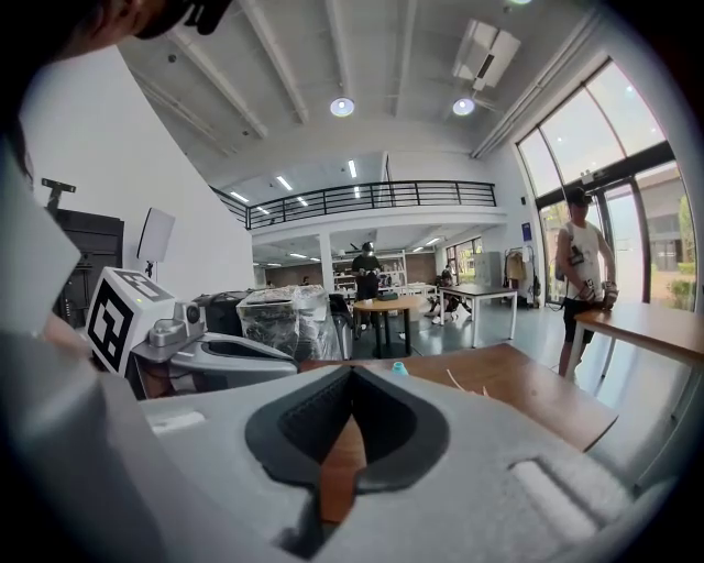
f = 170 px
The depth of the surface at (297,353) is 0.90 m.
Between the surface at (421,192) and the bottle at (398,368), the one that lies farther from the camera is the surface at (421,192).
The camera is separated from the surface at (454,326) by 2.80 m.
